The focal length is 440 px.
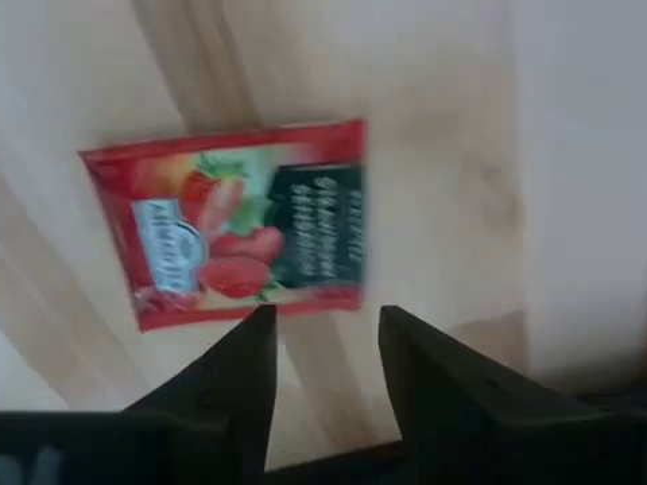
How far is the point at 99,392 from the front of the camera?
0.162 meters

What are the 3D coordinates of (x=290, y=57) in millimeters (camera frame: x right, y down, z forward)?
(-9, -47, 111)

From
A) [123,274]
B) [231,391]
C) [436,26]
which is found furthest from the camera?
[123,274]

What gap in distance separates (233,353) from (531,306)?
0.126m

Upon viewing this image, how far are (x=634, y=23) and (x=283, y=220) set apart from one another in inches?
4.10

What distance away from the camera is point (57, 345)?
148 millimetres

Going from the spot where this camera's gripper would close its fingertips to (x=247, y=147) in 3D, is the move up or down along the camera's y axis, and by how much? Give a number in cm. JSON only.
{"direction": "up", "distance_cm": 4.5}

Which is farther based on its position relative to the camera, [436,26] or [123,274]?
[123,274]

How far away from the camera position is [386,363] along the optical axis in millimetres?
101

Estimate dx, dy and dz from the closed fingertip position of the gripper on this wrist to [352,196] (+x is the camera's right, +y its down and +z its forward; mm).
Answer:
(7, -33, 21)

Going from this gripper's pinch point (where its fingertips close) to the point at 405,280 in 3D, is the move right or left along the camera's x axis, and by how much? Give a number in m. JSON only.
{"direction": "right", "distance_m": 0.026}

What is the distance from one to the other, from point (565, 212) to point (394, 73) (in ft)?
0.240

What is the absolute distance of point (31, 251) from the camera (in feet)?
0.422

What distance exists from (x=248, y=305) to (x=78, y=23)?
93 mm

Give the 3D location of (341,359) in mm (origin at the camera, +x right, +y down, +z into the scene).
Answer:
(7, 44, 166)

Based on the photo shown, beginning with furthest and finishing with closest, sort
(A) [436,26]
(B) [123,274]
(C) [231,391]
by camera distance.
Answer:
1. (B) [123,274]
2. (A) [436,26]
3. (C) [231,391]

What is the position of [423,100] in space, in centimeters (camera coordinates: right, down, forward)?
(2.7, -3.8, 12.1)

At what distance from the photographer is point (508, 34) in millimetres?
115

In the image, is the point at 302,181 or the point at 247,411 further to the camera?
the point at 302,181

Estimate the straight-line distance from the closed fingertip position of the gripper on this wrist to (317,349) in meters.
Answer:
0.057

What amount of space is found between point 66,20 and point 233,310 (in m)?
0.095

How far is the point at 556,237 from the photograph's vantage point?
149 millimetres

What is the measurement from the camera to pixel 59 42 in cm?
10.2

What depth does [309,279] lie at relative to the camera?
14.4 centimetres

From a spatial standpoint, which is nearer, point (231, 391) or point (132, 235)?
point (231, 391)

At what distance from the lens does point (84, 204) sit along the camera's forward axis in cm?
12.3

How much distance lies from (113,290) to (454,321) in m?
0.120
